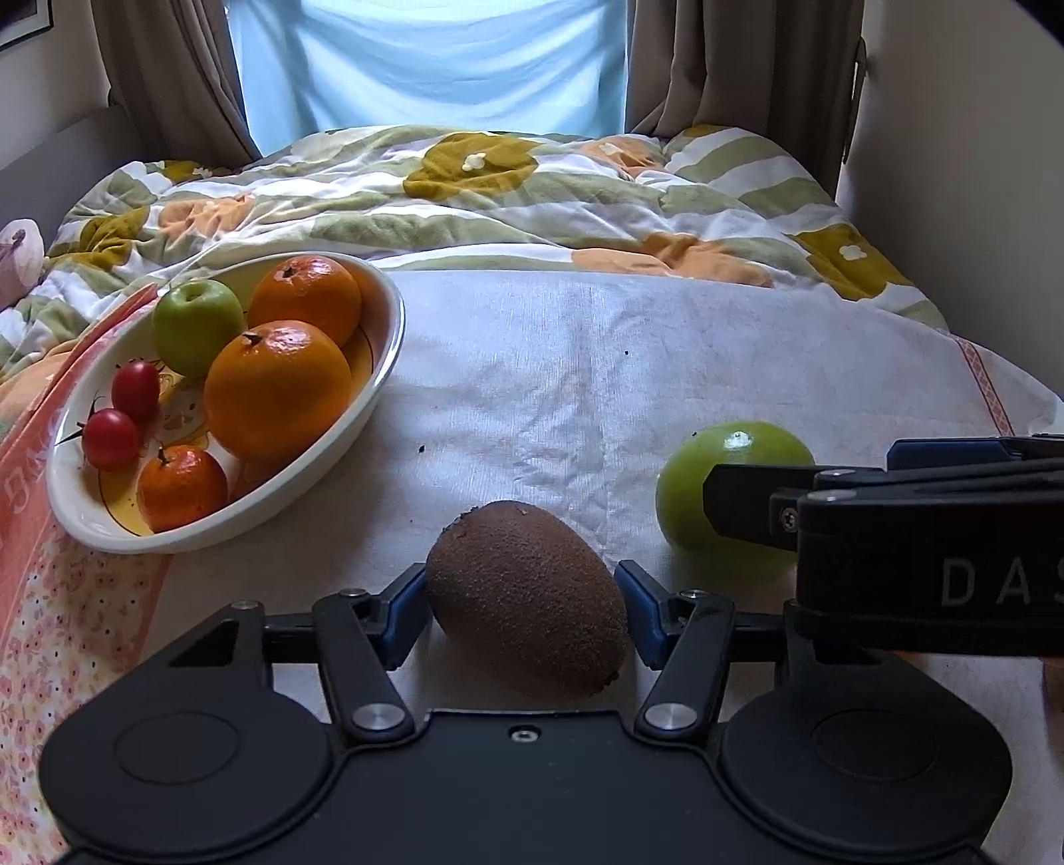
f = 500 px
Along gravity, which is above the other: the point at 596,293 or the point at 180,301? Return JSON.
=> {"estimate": "point at 180,301"}
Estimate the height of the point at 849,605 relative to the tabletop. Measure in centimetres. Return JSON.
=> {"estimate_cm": 9.1}
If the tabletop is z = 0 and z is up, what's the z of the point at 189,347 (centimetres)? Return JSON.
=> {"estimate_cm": 3.5}
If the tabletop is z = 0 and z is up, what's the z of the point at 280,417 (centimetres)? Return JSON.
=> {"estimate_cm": 3.8}
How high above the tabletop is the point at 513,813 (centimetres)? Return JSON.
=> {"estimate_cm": 9.4}
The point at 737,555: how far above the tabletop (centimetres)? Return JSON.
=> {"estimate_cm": 2.4}
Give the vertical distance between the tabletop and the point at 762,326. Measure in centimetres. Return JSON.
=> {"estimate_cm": 0.0}
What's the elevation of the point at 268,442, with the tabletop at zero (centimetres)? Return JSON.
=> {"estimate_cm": 3.2}
